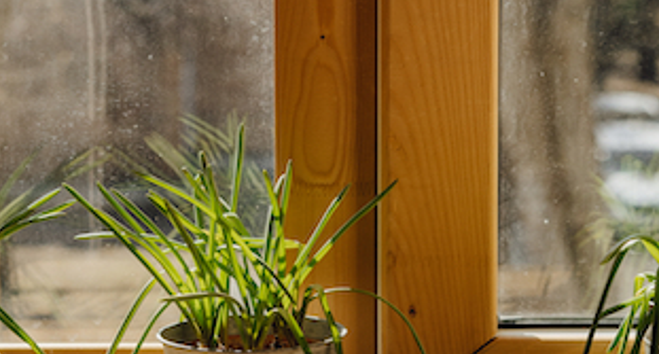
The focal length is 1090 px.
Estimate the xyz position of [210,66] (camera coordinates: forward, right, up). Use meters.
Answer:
(1.15, -0.13, 0.12)

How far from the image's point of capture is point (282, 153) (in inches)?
44.9

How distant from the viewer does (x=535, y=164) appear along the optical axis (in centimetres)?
118

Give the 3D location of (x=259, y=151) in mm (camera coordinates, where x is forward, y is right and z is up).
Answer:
(1165, -75, 27)

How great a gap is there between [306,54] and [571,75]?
28cm

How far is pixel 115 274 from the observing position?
117 centimetres

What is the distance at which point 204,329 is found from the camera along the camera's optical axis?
3.40 ft

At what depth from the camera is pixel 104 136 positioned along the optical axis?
116 centimetres

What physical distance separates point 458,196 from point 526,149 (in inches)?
3.9

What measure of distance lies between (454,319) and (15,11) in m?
0.56

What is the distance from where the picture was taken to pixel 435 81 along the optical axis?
3.66 ft

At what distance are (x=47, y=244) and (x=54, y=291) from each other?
5 cm

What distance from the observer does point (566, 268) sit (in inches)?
47.1

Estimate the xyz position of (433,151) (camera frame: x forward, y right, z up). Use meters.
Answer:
(1.12, 0.11, 0.03)

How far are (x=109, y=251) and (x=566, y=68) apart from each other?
53 cm

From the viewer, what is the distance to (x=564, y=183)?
3.88 feet

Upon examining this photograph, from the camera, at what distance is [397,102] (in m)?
1.12

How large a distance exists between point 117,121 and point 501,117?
1.34ft
